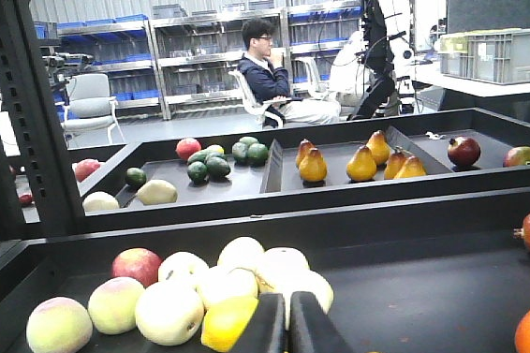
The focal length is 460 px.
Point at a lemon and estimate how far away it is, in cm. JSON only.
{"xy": [226, 320], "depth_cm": 56.0}
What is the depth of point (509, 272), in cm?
70.4
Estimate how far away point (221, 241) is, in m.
0.824
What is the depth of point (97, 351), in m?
0.614
